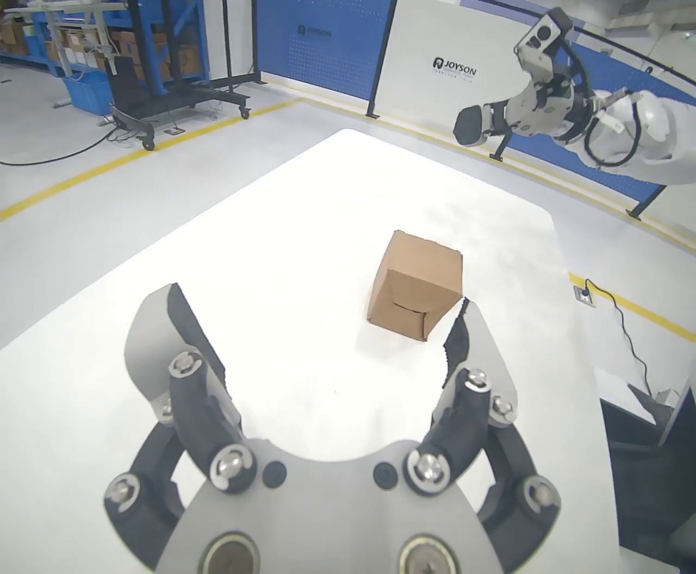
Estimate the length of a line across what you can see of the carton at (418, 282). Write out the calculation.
Actual size ≈ 11.2 cm
Endpoints: (400, 333), (434, 242)
Size in the image = √((434 − 400)² + (333 − 242)²) = 97 px
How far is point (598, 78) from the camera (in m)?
1.85
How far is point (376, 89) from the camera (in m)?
2.70
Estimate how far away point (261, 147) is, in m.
1.96
